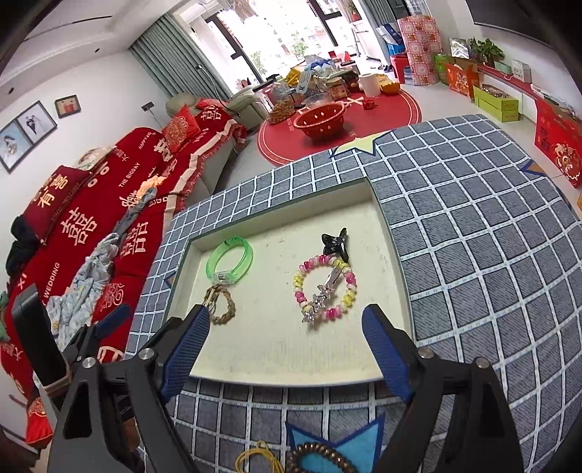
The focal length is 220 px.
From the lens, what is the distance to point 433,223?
0.661 feet

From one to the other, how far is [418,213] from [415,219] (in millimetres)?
11

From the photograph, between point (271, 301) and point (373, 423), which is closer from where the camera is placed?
point (373, 423)

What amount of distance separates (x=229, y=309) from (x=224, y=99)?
3382 mm

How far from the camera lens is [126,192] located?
1.358 m

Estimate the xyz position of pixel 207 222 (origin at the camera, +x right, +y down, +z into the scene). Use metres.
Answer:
(-0.158, -0.054, 0.434)

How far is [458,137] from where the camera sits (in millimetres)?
244

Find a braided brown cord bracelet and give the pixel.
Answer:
[220,304]

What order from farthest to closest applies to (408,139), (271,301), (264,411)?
(408,139), (271,301), (264,411)

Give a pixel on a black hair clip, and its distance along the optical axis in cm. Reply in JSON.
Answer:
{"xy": [337, 242], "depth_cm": 22.6}

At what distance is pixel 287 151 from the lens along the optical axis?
0.717 meters

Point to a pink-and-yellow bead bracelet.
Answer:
[348, 299]

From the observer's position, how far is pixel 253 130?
2280mm

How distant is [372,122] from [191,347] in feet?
2.442

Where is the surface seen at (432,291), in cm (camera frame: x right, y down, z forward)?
(13.2, 3.9, 16.6)

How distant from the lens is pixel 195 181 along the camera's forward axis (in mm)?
1288

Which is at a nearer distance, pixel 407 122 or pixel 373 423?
pixel 373 423

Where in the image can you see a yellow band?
(258, 458)

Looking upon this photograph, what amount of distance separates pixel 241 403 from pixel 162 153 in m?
2.185

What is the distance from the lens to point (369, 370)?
0.510 feet

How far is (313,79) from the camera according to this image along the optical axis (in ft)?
2.884

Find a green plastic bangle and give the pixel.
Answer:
(230, 261)

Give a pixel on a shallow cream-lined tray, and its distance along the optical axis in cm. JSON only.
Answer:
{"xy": [276, 360], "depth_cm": 19.8}
